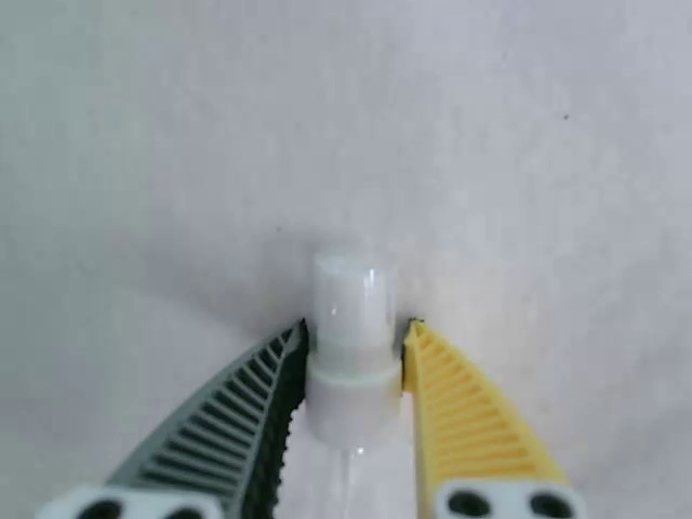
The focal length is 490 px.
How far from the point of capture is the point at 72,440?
0.16 metres

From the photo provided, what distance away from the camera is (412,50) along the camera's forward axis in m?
0.12

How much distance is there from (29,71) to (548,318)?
0.15m

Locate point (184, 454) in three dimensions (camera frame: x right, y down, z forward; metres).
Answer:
(-0.028, 0.034, 0.085)

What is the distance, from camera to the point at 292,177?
0.434ft

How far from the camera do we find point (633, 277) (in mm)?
139

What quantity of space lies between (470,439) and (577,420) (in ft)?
0.26

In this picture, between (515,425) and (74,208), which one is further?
(74,208)

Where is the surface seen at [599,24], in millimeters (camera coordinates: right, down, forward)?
(61, -57, 119)

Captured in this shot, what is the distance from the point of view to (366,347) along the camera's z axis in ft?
0.39

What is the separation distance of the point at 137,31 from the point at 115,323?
8.2 cm

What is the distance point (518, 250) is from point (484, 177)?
0.02 m

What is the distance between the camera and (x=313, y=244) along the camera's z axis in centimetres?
13.8

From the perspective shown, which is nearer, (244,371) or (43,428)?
(244,371)

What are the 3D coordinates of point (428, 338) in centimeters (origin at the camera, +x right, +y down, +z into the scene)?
(2.0, 2.0, 12.4)

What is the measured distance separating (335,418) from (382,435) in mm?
13

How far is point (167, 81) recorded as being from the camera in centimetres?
12.5

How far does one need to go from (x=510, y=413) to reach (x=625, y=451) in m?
0.09

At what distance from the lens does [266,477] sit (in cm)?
8.9

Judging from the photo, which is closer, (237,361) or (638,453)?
(237,361)

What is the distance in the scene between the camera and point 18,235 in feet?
0.45
